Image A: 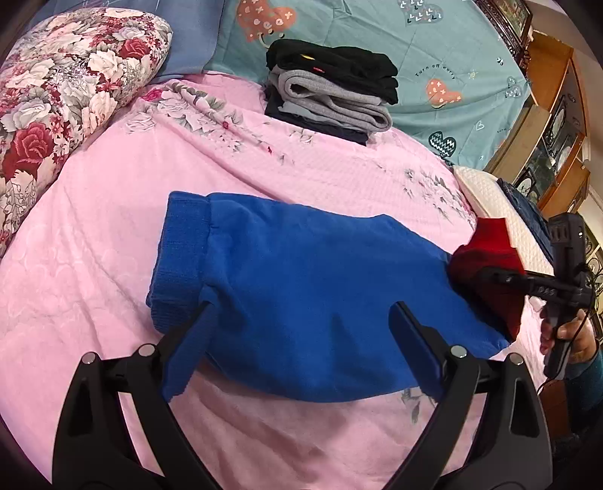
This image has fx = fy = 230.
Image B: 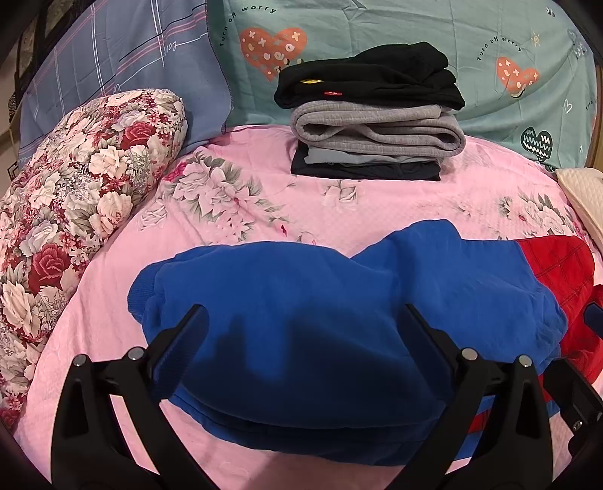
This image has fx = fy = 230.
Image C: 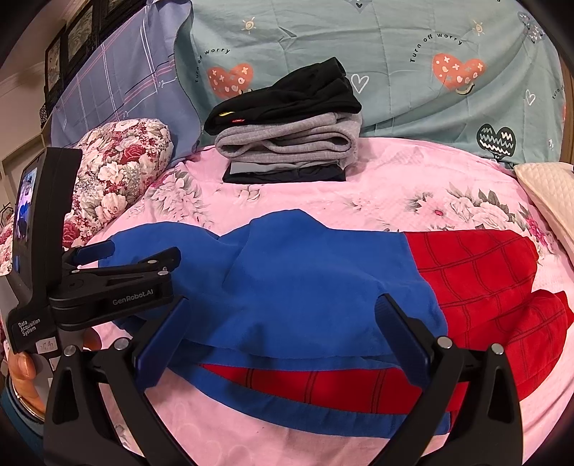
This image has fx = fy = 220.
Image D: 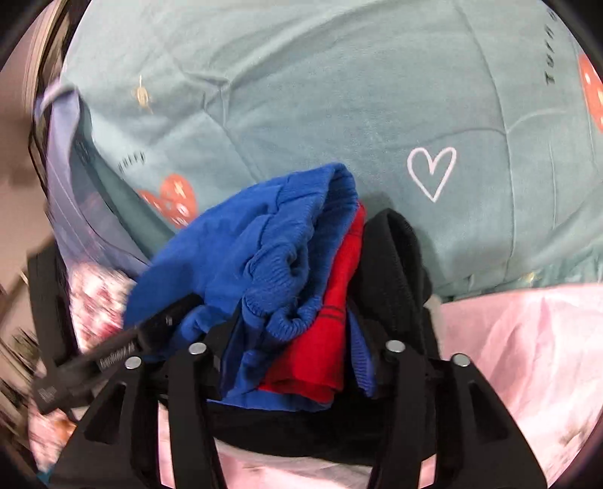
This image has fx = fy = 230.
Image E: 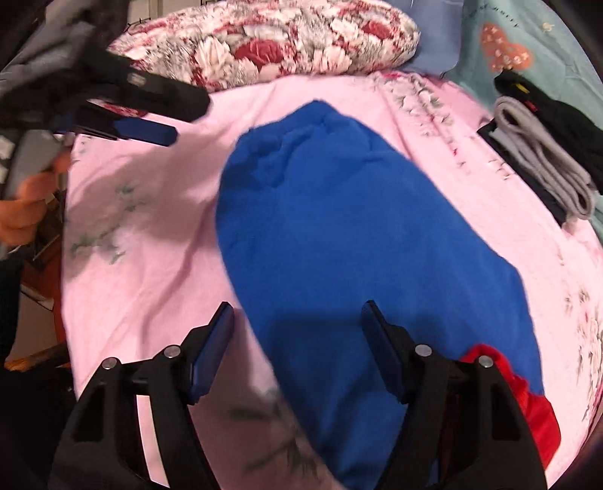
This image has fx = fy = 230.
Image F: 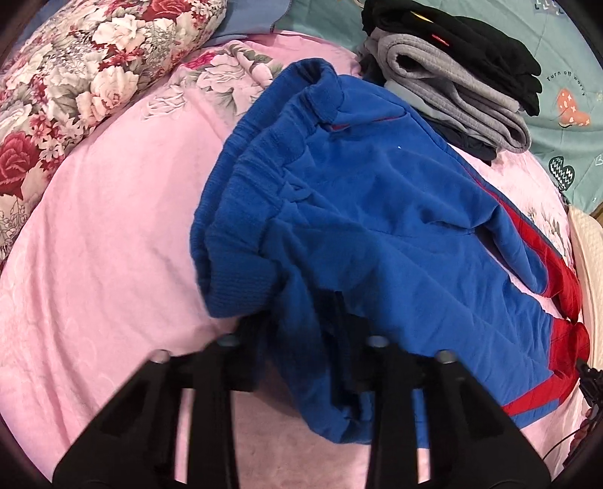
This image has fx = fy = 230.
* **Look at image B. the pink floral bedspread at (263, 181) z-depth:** 31.9 centimeters
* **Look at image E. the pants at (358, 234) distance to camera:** 14.4 centimeters
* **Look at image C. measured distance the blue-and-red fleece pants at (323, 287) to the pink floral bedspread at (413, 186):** 26.0 centimeters
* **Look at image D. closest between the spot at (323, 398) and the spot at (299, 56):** The spot at (323, 398)
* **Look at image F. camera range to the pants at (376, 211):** 15.9 centimeters
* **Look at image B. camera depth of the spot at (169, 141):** 37.7 centimeters
